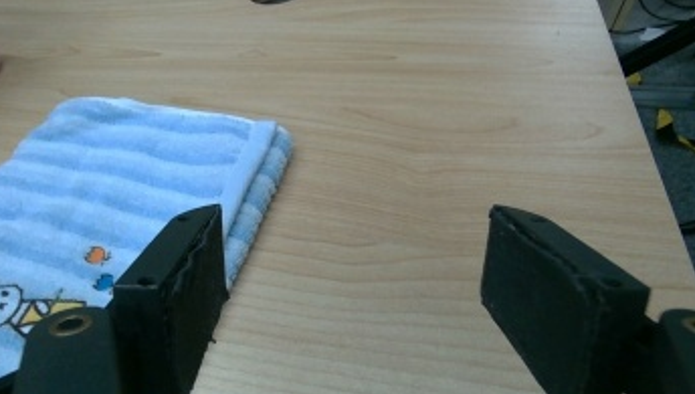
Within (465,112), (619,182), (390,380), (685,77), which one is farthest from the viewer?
(685,77)

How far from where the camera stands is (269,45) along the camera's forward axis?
0.320m

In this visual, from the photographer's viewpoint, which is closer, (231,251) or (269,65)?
(231,251)

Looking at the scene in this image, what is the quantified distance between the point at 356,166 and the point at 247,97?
95mm

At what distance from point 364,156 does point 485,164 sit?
0.062m

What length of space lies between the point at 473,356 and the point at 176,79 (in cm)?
25.4

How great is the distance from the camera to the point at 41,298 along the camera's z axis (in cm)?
17.5

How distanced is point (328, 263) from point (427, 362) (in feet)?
0.192

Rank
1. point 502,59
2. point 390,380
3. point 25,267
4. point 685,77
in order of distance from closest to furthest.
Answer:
1. point 390,380
2. point 25,267
3. point 502,59
4. point 685,77

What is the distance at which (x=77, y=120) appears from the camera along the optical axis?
9.51 inches

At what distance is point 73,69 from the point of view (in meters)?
0.316

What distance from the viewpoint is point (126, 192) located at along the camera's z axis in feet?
0.691

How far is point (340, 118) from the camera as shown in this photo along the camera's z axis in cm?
26.1

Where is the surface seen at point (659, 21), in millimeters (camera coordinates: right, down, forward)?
(933, -527, 1390)

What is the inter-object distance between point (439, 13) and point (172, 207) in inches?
9.61

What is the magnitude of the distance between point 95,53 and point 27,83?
0.177 feet

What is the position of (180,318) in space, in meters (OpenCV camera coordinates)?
(-0.027, 0.020, 0.069)

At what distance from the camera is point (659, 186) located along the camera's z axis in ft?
0.709

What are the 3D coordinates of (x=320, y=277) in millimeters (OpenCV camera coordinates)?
(-12, 35, 191)

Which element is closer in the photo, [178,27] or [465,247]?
[465,247]

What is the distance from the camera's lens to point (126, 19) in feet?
1.192

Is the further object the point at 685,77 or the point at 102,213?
the point at 685,77

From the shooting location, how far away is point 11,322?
0.168m
